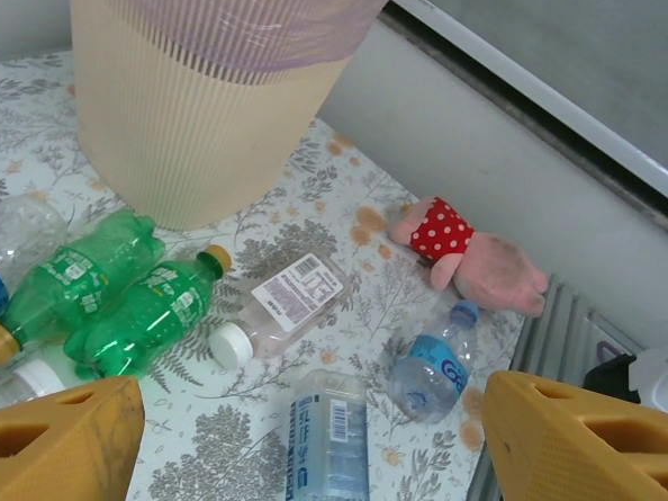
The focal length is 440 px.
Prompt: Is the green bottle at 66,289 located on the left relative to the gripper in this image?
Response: Yes

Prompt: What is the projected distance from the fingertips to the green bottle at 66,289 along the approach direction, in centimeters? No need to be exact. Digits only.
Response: 21

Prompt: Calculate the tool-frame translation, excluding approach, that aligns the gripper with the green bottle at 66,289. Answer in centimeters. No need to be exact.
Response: left 18; down 11

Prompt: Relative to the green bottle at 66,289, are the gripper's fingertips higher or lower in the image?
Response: Lower

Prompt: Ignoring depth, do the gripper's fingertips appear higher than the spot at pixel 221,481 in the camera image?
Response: Yes

